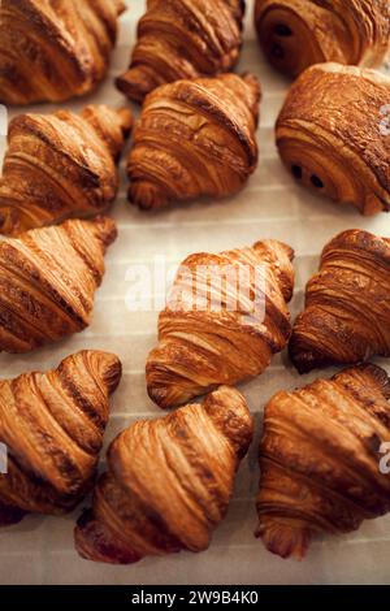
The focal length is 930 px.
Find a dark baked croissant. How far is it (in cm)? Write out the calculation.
Position in the image: (168, 482)
Edges: (91, 559), (245, 402)
Apparent size = sqrt((245 - 91)^2 + (559 - 402)^2) = 220 px
Real size: about 14.0 cm
Distance = focal length * real size / apparent size = 930 * 14.0 / 220 = 59.2 cm
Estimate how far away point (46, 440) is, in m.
0.60
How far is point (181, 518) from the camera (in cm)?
58.1
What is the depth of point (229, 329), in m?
0.62
